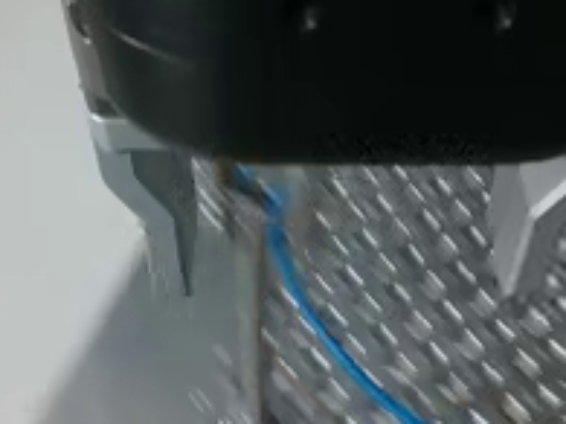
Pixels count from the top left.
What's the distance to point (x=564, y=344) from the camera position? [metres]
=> 0.331 m
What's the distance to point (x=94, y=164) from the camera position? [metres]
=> 0.390 m
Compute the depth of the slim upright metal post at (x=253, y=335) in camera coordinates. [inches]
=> 10.2 in
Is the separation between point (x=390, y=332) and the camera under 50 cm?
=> yes
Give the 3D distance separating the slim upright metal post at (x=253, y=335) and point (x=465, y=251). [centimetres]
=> 12.8 cm
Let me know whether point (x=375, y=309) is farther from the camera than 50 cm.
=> no
